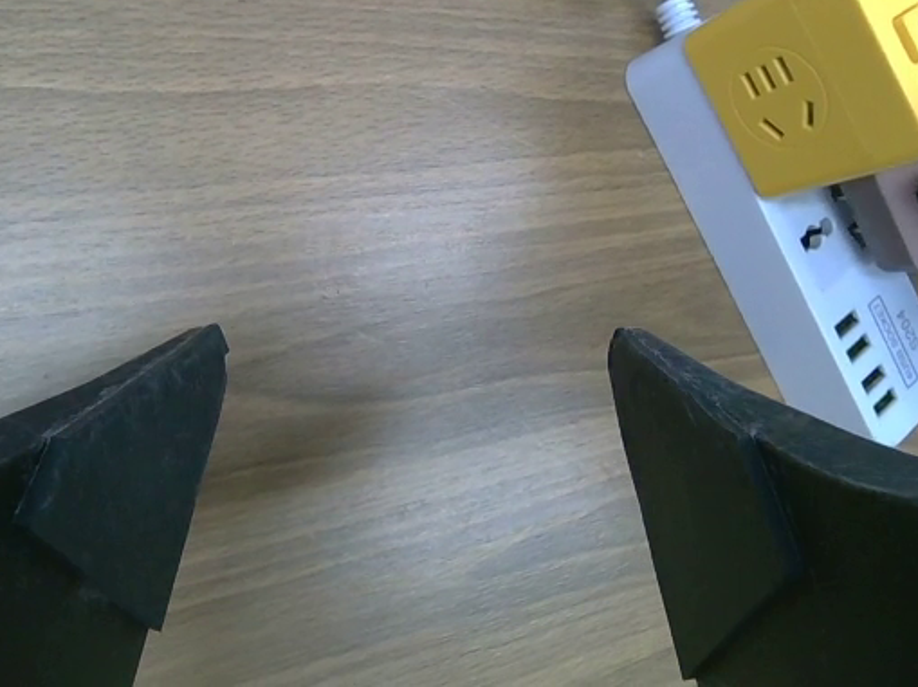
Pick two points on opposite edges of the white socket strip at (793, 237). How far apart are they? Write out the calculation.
Physical size ≈ 4.6 cm
Edges: (722, 273), (847, 210)
Size in pixels = sqrt((847 - 722)^2 + (273 - 210)^2) = 140 px
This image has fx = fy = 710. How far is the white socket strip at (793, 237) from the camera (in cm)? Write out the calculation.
Distance = focal length * physical size / size in pixels = 710 * 4.6 / 140 = 23.3 cm
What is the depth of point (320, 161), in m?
0.204
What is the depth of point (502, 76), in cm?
23.0
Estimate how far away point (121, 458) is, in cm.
10.4
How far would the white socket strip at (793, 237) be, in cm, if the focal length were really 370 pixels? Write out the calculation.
Distance = focal length * physical size / size in pixels = 370 * 4.6 / 140 = 12.2 cm
